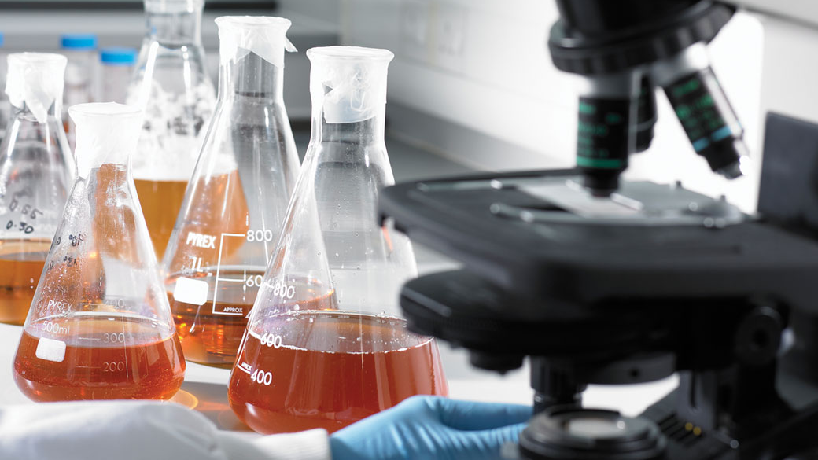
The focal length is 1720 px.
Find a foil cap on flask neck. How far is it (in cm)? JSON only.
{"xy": [348, 83], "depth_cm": 91.2}
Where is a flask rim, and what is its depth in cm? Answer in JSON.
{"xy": [350, 53], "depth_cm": 90.7}
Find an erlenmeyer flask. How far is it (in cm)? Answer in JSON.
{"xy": [336, 273], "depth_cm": 94.6}
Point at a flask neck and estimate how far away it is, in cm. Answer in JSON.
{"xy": [351, 132], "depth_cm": 94.5}
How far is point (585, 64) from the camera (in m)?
0.771
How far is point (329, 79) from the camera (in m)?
0.911
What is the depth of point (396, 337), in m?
0.936
